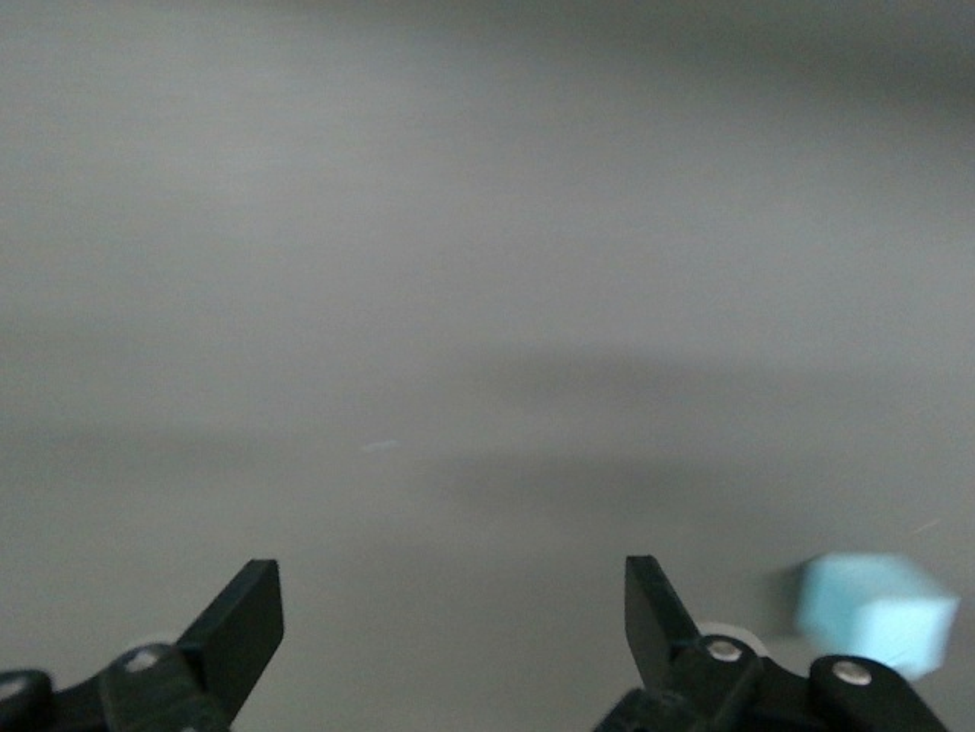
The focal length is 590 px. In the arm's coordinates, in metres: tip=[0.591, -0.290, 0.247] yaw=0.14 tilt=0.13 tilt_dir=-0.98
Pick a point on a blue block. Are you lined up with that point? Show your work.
Blue block: at (872, 606)
Spot straight below the gripper: (457, 390)
Offset right in the picture ~ 0.282 m
Offset up in the picture ~ -0.153 m
Picture right, in the arm's axes = (cos(yaw), sin(yaw)) = (cos(0.14), sin(0.14)) = (0.990, 0.140)
Picture up, in the arm's axes = (-sin(yaw), cos(yaw)) = (-0.140, 0.990)
Move = offset right * picture right + offset up * picture up = 0.282 * (0.990, 0.140) + (-0.153) * (-0.140, 0.990) = (0.301, -0.112) m
New position = tip + move = (0.591, -0.290) + (0.301, -0.112) = (0.892, -0.402) m
Length of the move = sqrt(0.301**2 + (-0.112)**2) = 0.321 m
Lined up (within 0.02 m)? 0.321 >= 0.02, so no
